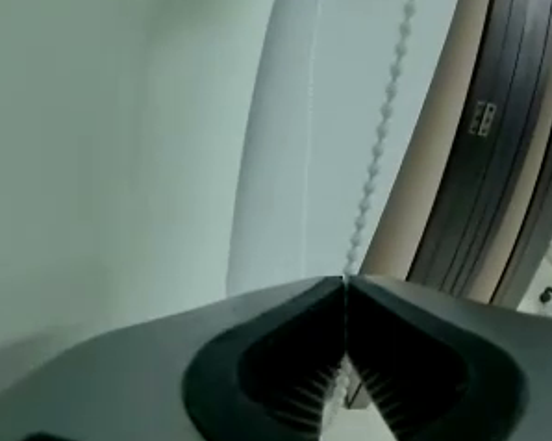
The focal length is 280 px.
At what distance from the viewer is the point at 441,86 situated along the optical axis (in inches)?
11.74

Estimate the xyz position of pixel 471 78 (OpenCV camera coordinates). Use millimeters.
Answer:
(271, -187, 292)

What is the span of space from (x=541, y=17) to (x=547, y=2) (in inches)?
1.38

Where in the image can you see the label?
(480,117)

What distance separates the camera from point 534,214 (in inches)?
21.03

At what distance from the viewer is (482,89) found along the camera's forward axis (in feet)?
0.97

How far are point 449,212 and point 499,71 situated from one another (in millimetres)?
252

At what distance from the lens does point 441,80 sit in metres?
0.29

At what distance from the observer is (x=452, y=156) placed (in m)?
0.36

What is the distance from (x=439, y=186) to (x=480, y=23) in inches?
10.17

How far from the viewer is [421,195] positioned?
0.40 meters

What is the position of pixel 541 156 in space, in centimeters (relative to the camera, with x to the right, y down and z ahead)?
(59.2, -10.6, 44.5)

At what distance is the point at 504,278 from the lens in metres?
0.65

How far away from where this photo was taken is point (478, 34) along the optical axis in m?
0.25
